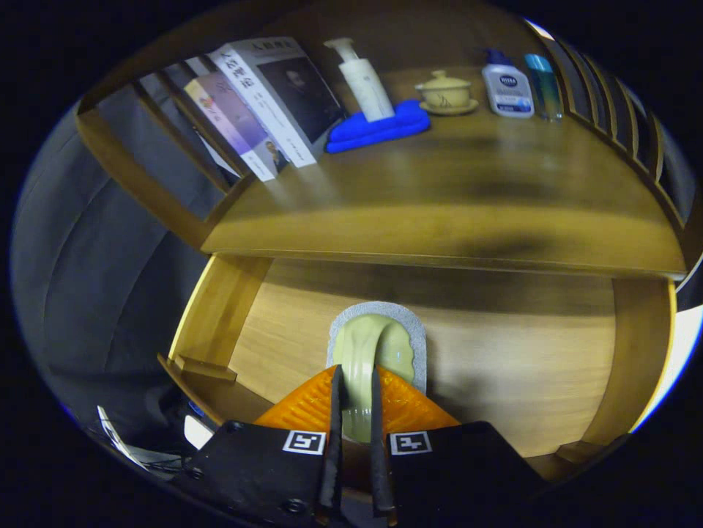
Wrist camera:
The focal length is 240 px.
Operator: closer one? the open drawer @ [510, 366] / pixel [374, 130]
A) the open drawer @ [510, 366]
B) pixel [374, 130]
Robot: A
Operator: I'd like the distance from the camera to the blue cloth @ [377, 128].
A) 12.4cm
B) 52.2cm
C) 25.5cm
D) 6.1cm
Robot: C
Operator: Estimate the distance between the camera and pixel [329, 110].
A) 19.9cm
B) 30.6cm
C) 12.9cm
D) 8.4cm
Robot: B
Operator: Camera distance of pixel [244, 240]?
A) 11.8cm
B) 25.1cm
C) 53.3cm
Robot: B
Operator: How far from the blue cloth @ [377, 128] is pixel [184, 288]?
A) 83.5cm
B) 49.5cm
C) 141.1cm
Robot: A
Operator: Which is closer to where the photo was taken from, pixel [184, 288] or pixel [510, 134]?
A) pixel [510, 134]
B) pixel [184, 288]
Robot: A
